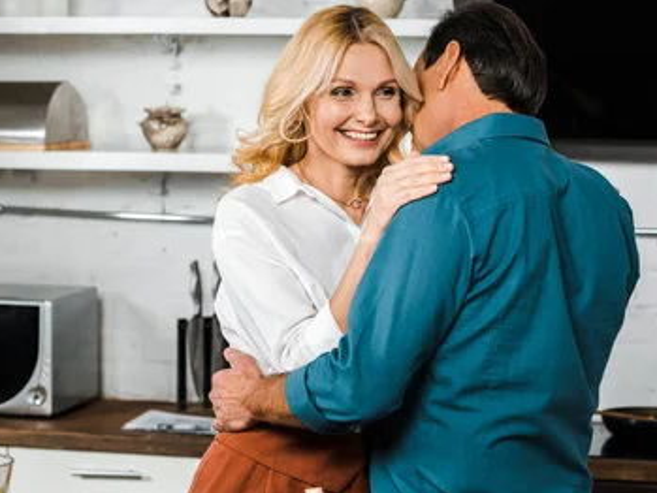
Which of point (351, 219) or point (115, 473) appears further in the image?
point (115, 473)

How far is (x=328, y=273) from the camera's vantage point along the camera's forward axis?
9.07ft

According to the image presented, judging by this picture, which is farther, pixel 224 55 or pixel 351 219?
pixel 224 55

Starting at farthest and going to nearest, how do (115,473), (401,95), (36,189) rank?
(36,189)
(115,473)
(401,95)

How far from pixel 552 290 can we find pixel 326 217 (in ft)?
1.89

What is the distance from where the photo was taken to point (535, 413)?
2.38m

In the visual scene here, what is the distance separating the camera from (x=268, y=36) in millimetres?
4446

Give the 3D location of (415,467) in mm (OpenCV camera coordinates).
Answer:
(136, 346, 2450)

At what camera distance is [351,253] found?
9.22 ft

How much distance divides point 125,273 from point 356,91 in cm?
201

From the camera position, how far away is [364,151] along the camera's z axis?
2.77 metres

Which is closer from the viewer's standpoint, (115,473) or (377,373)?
(377,373)

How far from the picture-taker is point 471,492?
94.8 inches

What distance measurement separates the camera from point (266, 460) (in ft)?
8.80

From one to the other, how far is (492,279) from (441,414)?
24 cm

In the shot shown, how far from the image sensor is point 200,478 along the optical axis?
2768 millimetres

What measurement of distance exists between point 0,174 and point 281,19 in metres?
1.07

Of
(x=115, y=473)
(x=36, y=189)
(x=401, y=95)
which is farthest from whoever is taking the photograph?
(x=36, y=189)

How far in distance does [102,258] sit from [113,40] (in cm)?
65

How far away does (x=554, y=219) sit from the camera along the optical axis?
2383 millimetres

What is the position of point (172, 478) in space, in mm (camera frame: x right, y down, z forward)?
(-394, 586, 3931)

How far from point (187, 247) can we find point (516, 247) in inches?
93.0

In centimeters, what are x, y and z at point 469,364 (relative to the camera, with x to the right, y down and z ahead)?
(21, 18, 236)
